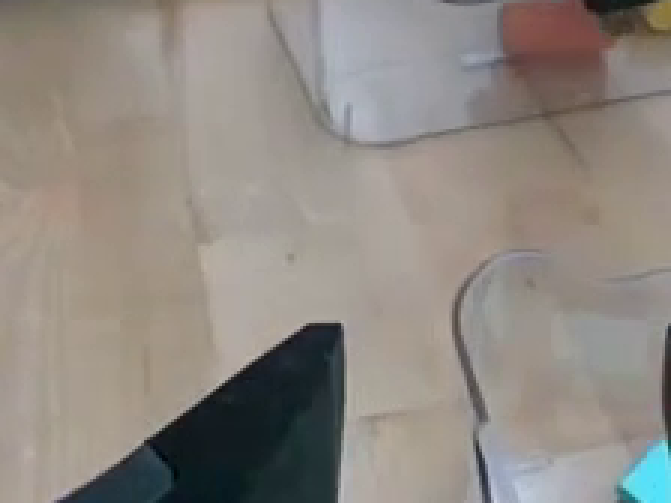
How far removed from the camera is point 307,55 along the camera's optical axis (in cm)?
45.7

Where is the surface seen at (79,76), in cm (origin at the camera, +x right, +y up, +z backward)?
(-12.9, 8.9, -50.1)

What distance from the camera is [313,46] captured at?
1.457 ft

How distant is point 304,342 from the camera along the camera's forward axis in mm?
101

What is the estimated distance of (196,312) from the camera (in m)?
0.40

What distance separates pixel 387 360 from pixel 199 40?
0.23 metres

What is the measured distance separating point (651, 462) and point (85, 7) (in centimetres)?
38.6

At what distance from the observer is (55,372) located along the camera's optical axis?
37.8cm

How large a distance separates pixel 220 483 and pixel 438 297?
34.0cm

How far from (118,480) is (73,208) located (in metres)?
0.38

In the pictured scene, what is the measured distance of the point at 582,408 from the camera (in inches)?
14.57

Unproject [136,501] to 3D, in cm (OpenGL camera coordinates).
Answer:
(-1.3, -1.7, -6.8)

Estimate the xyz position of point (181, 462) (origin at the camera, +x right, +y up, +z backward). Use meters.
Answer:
(-0.011, -0.015, -0.074)

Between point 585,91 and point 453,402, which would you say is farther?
point 585,91

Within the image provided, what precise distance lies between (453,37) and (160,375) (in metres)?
0.20

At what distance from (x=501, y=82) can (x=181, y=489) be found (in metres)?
0.42

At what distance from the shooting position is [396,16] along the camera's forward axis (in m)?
0.42

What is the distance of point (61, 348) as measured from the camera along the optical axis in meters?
0.39

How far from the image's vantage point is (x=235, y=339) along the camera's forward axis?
390 millimetres

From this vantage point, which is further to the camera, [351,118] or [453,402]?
[351,118]
